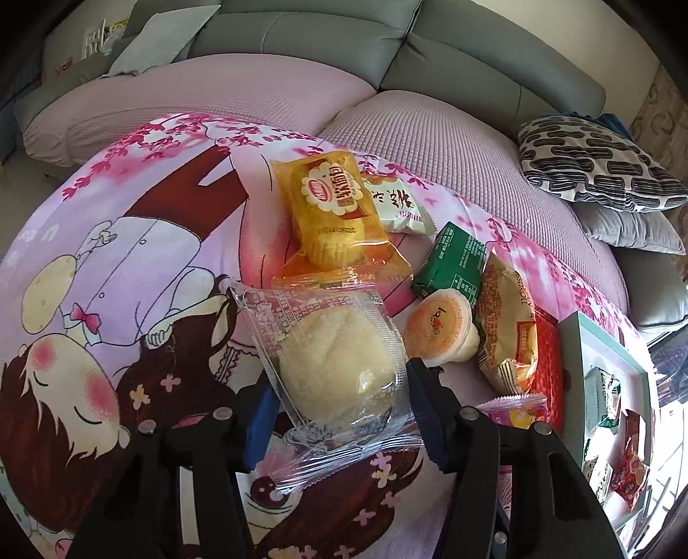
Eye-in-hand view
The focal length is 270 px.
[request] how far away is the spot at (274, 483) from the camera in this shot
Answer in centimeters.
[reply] 10.1 centimeters
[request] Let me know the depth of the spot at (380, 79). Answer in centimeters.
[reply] 60.8 centimeters
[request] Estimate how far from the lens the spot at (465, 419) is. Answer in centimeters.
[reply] 7.1 centimeters
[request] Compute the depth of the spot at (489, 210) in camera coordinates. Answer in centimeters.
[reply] 29.0 centimeters
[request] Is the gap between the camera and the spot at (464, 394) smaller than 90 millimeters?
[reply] nope
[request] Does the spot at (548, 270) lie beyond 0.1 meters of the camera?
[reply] yep
